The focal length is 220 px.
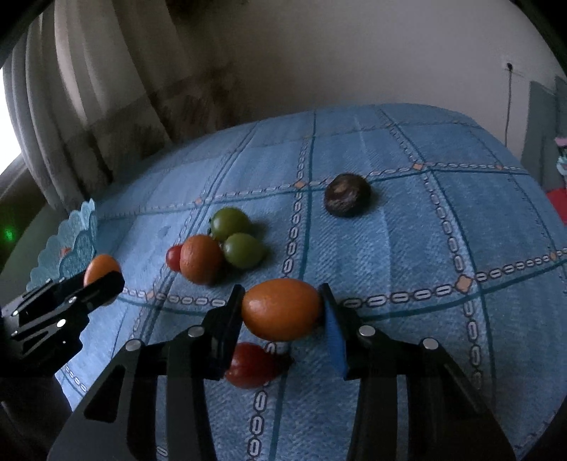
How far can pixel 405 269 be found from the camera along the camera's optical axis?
0.418 feet

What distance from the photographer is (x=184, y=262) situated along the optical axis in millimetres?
149

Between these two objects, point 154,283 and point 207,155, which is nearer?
point 154,283

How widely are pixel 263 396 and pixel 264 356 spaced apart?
0.091ft

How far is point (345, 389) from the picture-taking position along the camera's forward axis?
9.2cm

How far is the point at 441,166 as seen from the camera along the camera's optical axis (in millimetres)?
175

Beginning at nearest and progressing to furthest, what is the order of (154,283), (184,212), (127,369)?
(127,369) → (154,283) → (184,212)

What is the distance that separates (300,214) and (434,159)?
0.16m

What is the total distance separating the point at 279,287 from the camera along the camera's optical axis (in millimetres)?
103

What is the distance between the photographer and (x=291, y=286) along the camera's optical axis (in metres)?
0.10

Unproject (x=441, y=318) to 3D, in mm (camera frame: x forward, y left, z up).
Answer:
(97, -95, -51)

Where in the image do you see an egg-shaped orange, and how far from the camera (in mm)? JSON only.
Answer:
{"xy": [281, 309], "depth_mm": 95}

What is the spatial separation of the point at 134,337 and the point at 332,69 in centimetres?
113.4

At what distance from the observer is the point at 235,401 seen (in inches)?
3.92

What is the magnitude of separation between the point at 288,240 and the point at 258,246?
28mm

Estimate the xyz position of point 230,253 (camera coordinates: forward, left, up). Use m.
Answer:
(0.153, 0.037, -0.014)

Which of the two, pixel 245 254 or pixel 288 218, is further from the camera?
pixel 288 218

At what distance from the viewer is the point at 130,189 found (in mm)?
363

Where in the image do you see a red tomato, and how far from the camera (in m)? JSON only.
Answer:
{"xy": [250, 365], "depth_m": 0.097}
